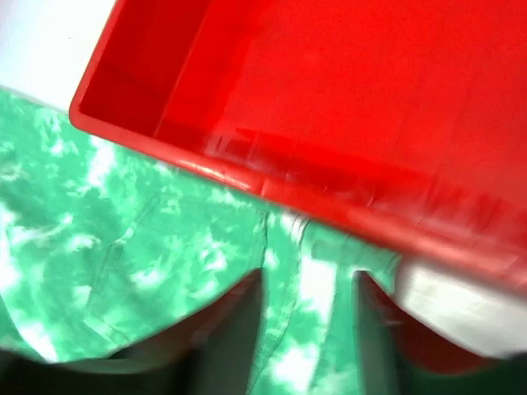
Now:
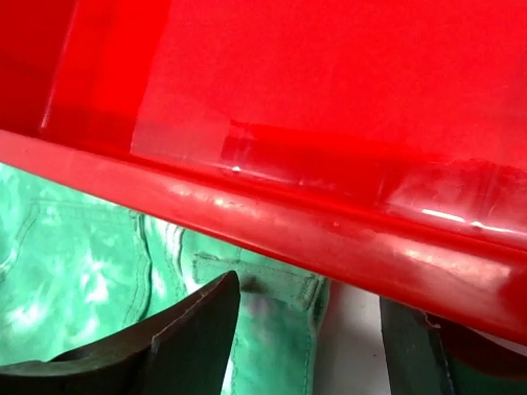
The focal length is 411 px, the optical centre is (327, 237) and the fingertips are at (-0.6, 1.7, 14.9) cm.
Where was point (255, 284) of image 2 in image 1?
[357, 259]
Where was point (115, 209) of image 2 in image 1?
[241, 207]
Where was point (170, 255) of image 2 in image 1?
[294, 241]
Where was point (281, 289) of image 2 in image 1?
[375, 263]
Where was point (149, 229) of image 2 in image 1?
[271, 222]
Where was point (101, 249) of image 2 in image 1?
[221, 233]
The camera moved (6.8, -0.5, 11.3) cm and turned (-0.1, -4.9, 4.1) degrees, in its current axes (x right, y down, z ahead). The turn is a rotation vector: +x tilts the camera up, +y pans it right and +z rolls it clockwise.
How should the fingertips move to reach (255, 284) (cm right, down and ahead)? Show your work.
Same point in image 1: (357, 259)
Lens distortion: small
Corrected for the turn = (357, 259) rotated by (0.1, 4.9, -4.1) degrees = (394, 255)
Shift in x = 394 − 255 = 139 px
Pixels from centre = 394 − 327 = 67 px
Depth = (focal length × move right − pixels from centre × move ahead) ÷ shift = (411 × 6.8 − 67 × 11.3) ÷ 139 = (2794.8 − 757.1) ÷ 139 = 2037.7 ÷ 139 = 14.7 cm
Right of the camera = (x − centre x) × depth ÷ focal length = (255 − 327) × 14.7 ÷ 411 = -2.6 cm
Down from the camera = (y − centre y) × depth ÷ focal length = (284 − 237) × 14.7 ÷ 411 = 1.7 cm
Offset = (right, down, depth) − fingertips = (-2.6, 1.7, 14.7) − (-0.6, 1.7, 14.9) = (-2.0, 0.0, -0.2) cm
Between the fingers? yes
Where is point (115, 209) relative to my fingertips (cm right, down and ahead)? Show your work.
Same point in image 1: (241, 207)
Lens distortion: small
Corrected for the turn = (241, 207) rotated by (0.1, 4.9, -4.1) degrees = (275, 212)
Shift in x = 275 − 115 = 160 px
Pixels from centre = 275 − 327 = -52 px
Depth = (focal length × move right − pixels from centre × move ahead) ÷ shift = (411 × 6.8 − (-52) × 11.3) ÷ 160 = (2794.8 − (-587.6)) ÷ 160 = 3382.4 ÷ 160 = 21.1 cm
Right of the camera = (x − centre x) × depth ÷ focal length = (115 − 327) × 21.1 ÷ 411 = -10.9 cm
Down from the camera = (y − centre y) × depth ÷ focal length = (209 − 237) × 21.1 ÷ 411 = -1.4 cm
Offset = (right, down, depth) − fingertips = (-10.9, -1.4, 21.1) − (-0.6, 1.7, 14.9) = (-10.3, -3.1, 6.2) cm
Between the fingers? no
